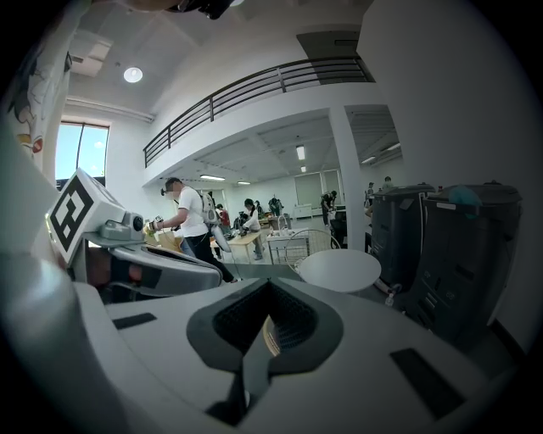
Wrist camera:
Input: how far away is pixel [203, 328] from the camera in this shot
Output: Close to 4.8 centimetres.
